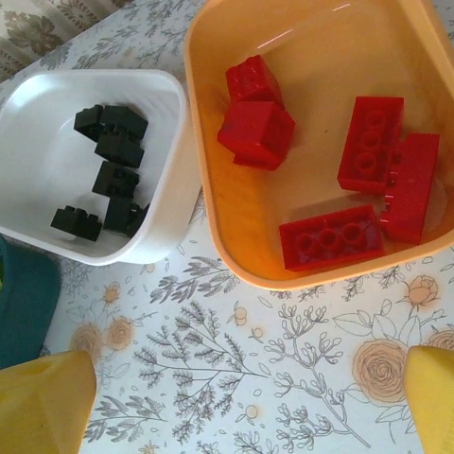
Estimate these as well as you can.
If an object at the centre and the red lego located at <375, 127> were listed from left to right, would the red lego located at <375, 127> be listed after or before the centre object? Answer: After
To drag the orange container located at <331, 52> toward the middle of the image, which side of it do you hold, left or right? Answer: Left
